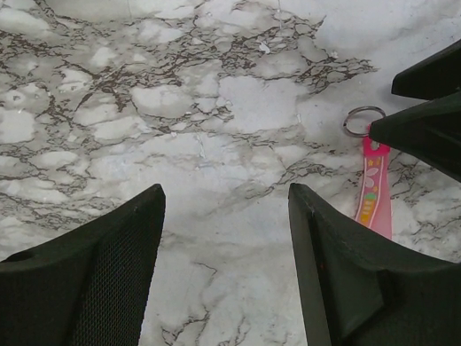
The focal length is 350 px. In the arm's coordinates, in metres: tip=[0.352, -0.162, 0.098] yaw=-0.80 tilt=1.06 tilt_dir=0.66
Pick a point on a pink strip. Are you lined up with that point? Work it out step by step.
Pink strip: at (375, 208)
Where the gripper would land if it went straight down: (205, 198)
Offset right in the picture ≈ 0.117 m
Offset up in the picture ≈ -0.007 m
Picture right, in the arm's axes = (cos(yaw), sin(yaw)) = (cos(-0.80), sin(-0.80)) = (0.697, -0.717)
Picture up, in the arm's axes = (-sin(yaw), cos(yaw)) = (0.717, 0.697)
Move = offset right · picture right + offset up · picture up = 0.117 · (0.697, -0.717) + (-0.007) · (0.717, 0.697) = (0.077, -0.089) m
New position = tip + move = (0.352, -0.162) + (0.077, -0.089) = (0.429, -0.251) m
Length of the move = √(0.077² + (-0.089)²) = 0.118 m
Lined up (within 0.02 m)? 0.118 ≥ 0.02, so no
